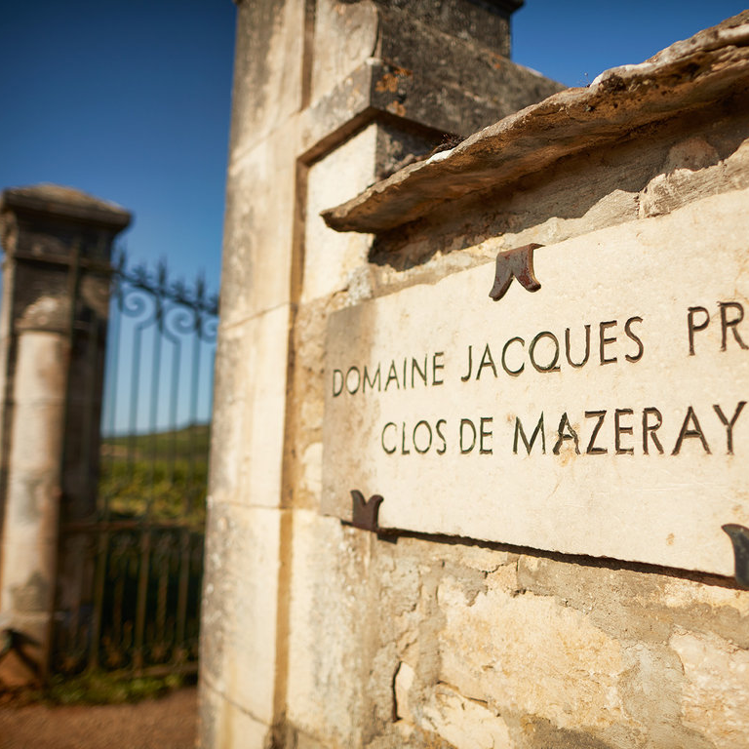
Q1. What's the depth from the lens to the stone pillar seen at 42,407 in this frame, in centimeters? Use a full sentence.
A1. The distance between the lens and the stone pillar seen at 42,407 is 389.5 centimeters.

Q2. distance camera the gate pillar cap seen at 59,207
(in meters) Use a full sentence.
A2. The gate pillar cap seen at 59,207 appears at a camera distance of 4.034 meters.

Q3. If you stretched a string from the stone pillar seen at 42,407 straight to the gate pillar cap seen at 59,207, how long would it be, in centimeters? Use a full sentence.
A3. Measured point to point, the stone pillar seen at 42,407 and the gate pillar cap seen at 59,207 are 104.0 centimeters apart.

